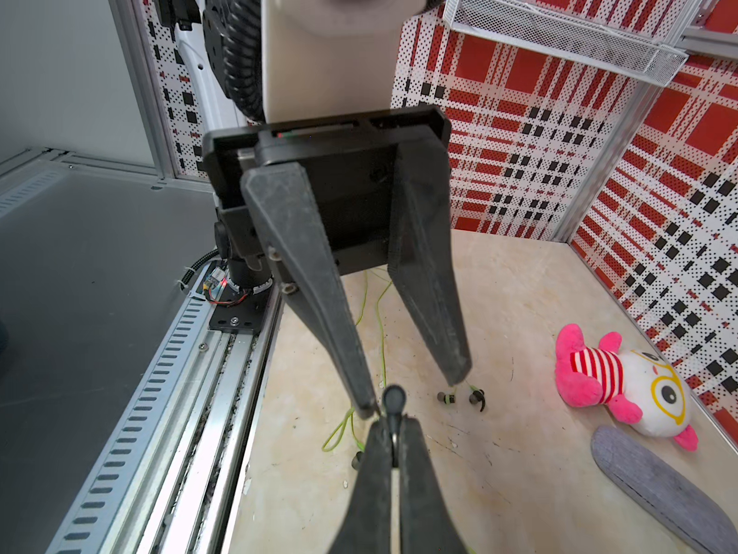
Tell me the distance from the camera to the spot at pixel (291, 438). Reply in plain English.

Roughly 38.0 centimeters from the viewpoint.

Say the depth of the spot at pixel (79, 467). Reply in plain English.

Roughly 33.9 centimeters.

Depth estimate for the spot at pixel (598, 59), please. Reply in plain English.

Estimated at 55.6 centimeters.

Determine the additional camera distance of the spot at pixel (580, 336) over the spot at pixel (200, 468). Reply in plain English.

About 10.3 centimeters.

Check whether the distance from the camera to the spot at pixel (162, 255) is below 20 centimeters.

Nope.

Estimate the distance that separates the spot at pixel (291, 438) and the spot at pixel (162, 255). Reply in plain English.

Looks like 39.4 centimeters.

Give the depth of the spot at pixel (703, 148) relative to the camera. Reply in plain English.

53.9 centimeters.

